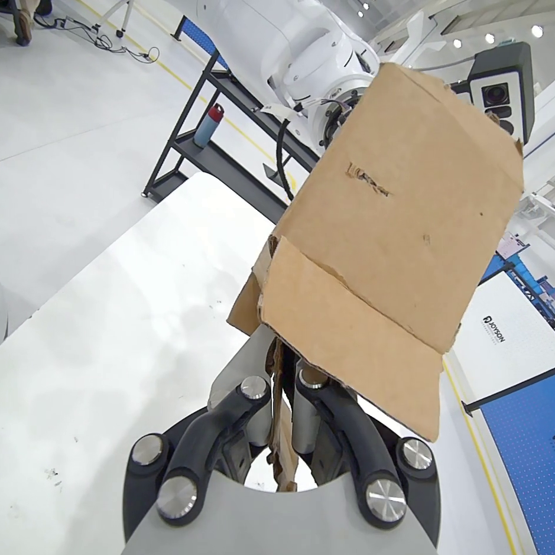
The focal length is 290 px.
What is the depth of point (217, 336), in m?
0.390
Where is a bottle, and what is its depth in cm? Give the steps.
Location: (210, 125)
Edge pixels: (196, 145), (220, 105)
Span in pixels = √((220 − 196)² + (145 − 105)²) = 47 px
True span ≈ 21.9 cm
Distance from the camera = focal length × true span / span in pixels = 290 × 21.9 / 47 = 135.1 cm
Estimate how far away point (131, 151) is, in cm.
138.2
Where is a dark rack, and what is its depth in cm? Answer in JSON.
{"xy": [198, 159], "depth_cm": 121.0}
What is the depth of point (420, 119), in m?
0.115
